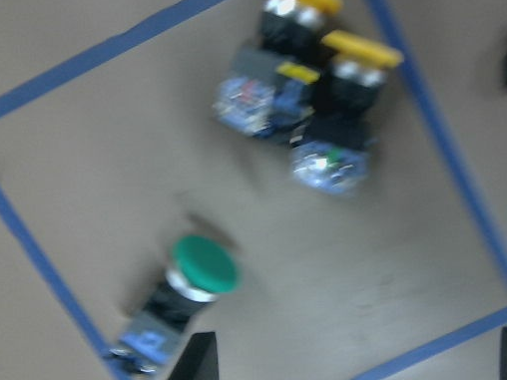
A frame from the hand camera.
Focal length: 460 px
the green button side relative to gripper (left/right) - Left
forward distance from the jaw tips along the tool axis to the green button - 0.078 meters
